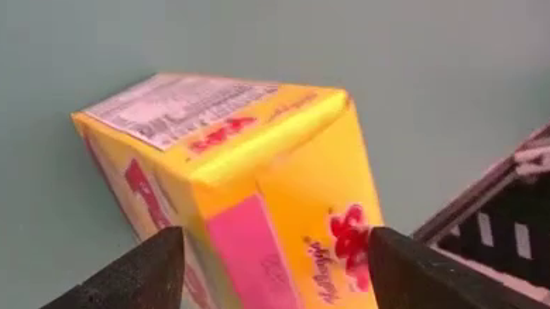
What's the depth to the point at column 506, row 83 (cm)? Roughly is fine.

35

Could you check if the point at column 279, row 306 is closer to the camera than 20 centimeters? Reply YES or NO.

YES

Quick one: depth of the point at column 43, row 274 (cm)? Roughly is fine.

18

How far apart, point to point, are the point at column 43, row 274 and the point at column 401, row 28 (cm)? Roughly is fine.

23

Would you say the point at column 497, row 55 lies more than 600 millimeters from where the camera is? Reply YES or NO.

NO

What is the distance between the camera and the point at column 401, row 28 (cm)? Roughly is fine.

28

